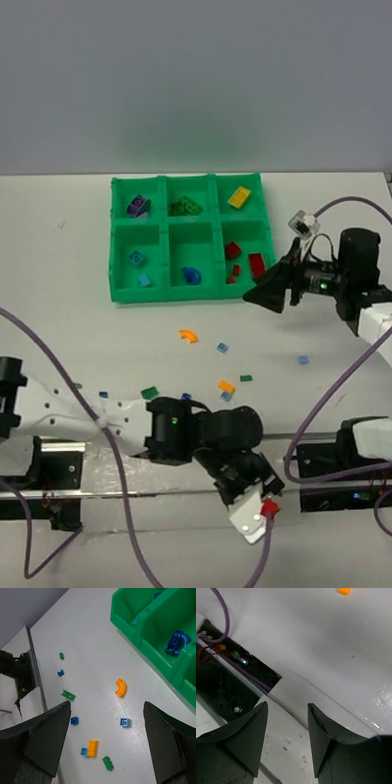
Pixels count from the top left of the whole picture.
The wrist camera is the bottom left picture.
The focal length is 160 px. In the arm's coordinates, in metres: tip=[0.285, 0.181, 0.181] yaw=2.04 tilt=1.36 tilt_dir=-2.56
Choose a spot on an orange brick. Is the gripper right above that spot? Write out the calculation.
Orange brick: pixel (92, 747)
Going straight down, the gripper lands at: (156, 733)
Gap right in the picture ≈ -0.132 m
Gap up in the picture ≈ -0.020 m
Picture right, in the arm's axes = (cos(yaw), sin(yaw)) = (cos(2.04), sin(2.04)) = (-0.452, 0.892)
Picture up, in the arm's axes = (-sin(yaw), cos(yaw)) = (-0.892, -0.452)
Move = gap right * picture right + gap up * picture up = -0.132 * (-0.452, 0.892) + (-0.020) * (-0.892, -0.452) = (0.078, -0.109) m
Goal = tip + move = (0.285, 0.181) + (0.078, -0.109) = (0.363, 0.072) m
Length of the move = sqrt(0.078^2 + (-0.109)^2) = 0.134 m
Lined up (within 0.02 m)? 0.134 >= 0.02, so no
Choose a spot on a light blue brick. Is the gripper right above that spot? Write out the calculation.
Light blue brick: pixel (125, 722)
Going straight down, the gripper lands at: (156, 733)
Gap right in the picture ≈ -0.058 m
Gap up in the picture ≈ 0.024 m
Picture right, in the arm's axes = (cos(yaw), sin(yaw)) = (cos(2.04), sin(2.04)) = (-0.452, 0.892)
Picture up, in the arm's axes = (-sin(yaw), cos(yaw)) = (-0.892, -0.452)
Move = gap right * picture right + gap up * picture up = -0.058 * (-0.452, 0.892) + 0.024 * (-0.892, -0.452) = (0.005, -0.063) m
Goal = tip + move = (0.285, 0.181) + (0.005, -0.063) = (0.290, 0.118) m
Length of the move = sqrt(0.005^2 + (-0.063)^2) = 0.063 m
Lined up (within 0.02 m)? 0.063 >= 0.02, so no
